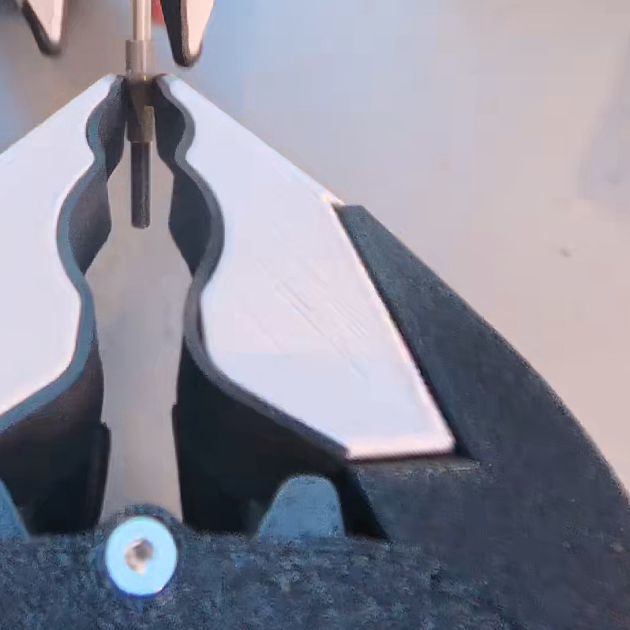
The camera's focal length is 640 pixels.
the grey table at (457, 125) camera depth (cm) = 25.3
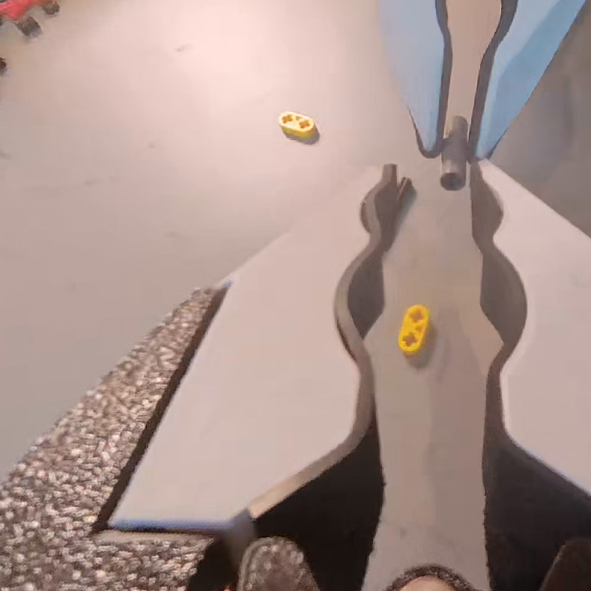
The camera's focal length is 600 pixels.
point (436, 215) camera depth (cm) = 20.7
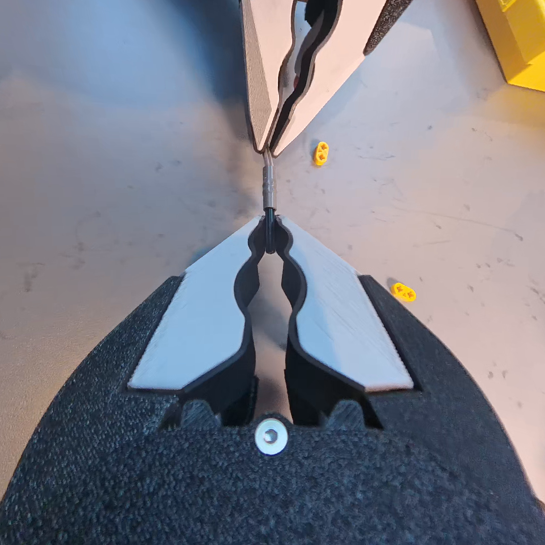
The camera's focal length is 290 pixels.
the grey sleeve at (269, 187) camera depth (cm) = 14.3
